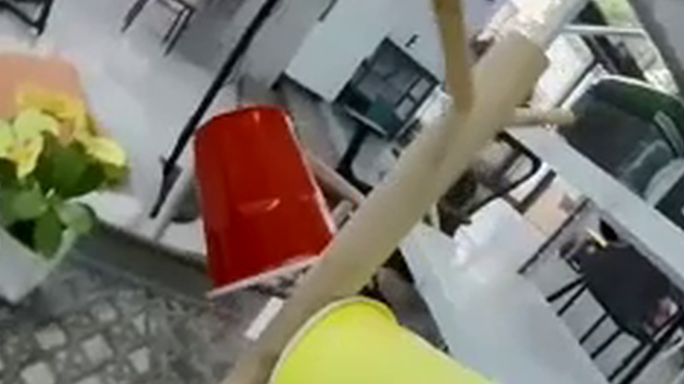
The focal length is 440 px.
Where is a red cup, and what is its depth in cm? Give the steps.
Location: (263, 208)
Edge pixels: (203, 210), (309, 177)
Size in the image = √((309 − 203)² + (210 − 177)²) = 111 px
Real size ≈ 4.9 cm
Depth = focal length × real size / size in the image = 440 × 4.9 / 111 = 19.4 cm
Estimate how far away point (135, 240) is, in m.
0.425
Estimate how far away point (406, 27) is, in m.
3.962
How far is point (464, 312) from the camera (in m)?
0.865
